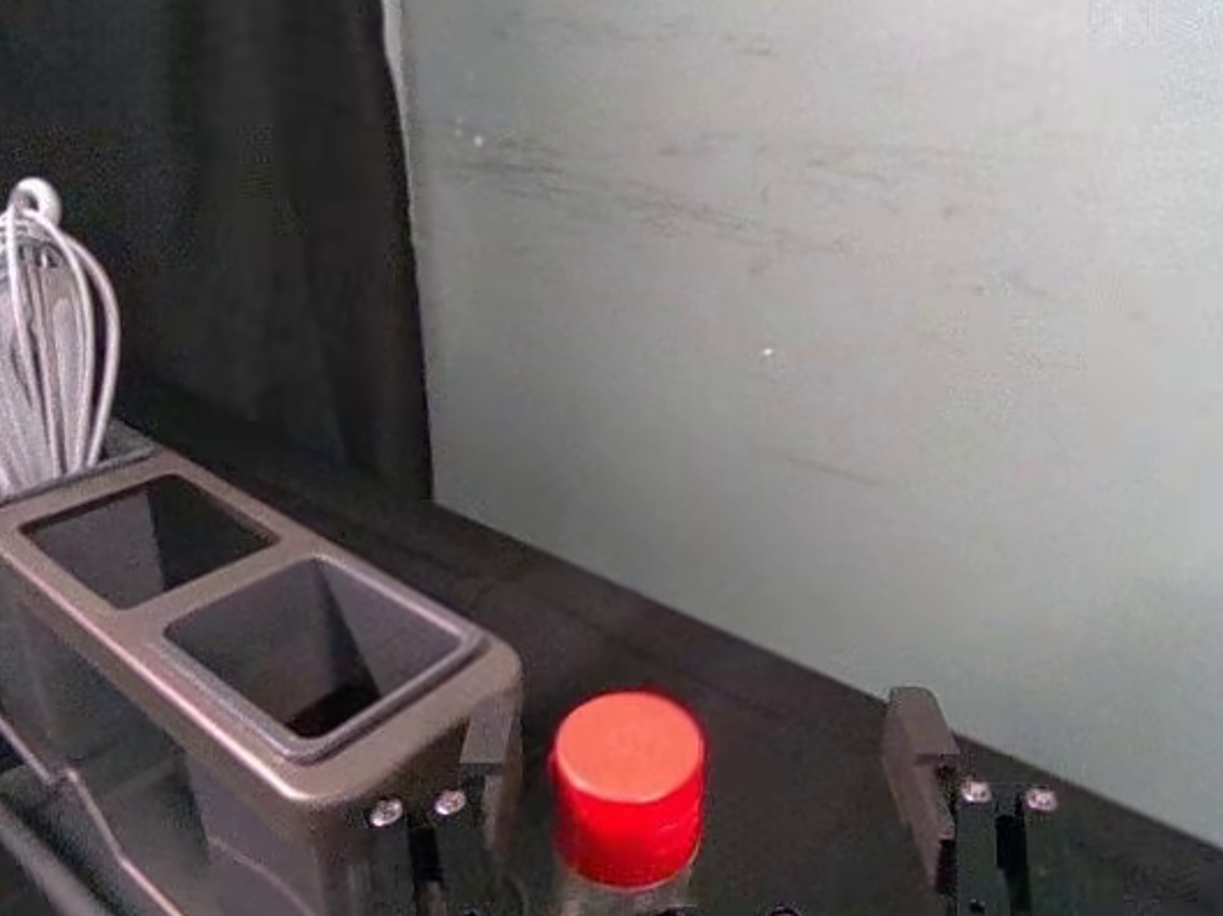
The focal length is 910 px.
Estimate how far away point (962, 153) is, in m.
0.626
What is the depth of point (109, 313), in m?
0.275
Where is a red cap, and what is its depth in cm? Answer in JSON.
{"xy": [632, 787], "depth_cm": 16.6}
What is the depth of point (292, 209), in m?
0.905
